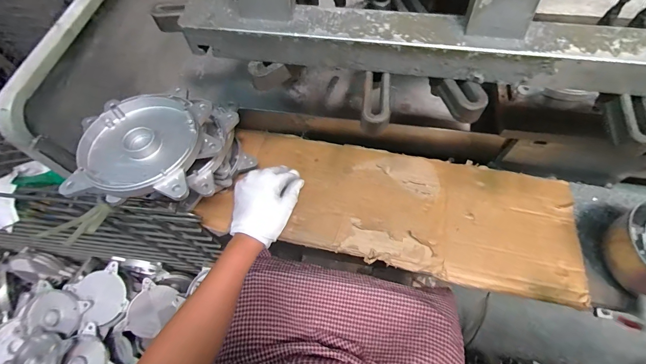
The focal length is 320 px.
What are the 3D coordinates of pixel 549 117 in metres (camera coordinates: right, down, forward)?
(0.330, -0.094, 0.463)

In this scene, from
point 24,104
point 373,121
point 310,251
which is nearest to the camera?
point 373,121

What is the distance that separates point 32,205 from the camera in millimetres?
499

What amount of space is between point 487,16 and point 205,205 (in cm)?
46.2

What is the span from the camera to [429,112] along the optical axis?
562 mm

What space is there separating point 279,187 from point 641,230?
0.531 m

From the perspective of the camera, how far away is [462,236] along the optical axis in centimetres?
49.8

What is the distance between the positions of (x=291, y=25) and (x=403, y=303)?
551 millimetres

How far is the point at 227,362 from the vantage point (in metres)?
0.517

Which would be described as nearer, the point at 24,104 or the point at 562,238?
the point at 24,104

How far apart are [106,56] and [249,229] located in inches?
14.13

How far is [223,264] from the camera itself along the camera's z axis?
44.4 centimetres

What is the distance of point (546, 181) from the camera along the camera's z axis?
54.1 centimetres

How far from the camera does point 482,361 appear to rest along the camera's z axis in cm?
94.0

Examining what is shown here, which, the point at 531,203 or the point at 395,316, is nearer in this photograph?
the point at 531,203

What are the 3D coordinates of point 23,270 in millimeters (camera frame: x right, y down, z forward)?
(-855, 252, 905)

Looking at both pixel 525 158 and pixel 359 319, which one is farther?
pixel 359 319

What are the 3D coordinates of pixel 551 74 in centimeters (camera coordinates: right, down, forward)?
(23.1, -10.9, 32.2)

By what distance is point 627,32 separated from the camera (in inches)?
12.31

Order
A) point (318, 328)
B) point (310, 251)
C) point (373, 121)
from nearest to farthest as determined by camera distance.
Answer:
point (373, 121)
point (318, 328)
point (310, 251)

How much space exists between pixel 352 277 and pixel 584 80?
52.1cm

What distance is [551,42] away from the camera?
0.310m

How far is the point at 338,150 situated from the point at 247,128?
7.08 inches
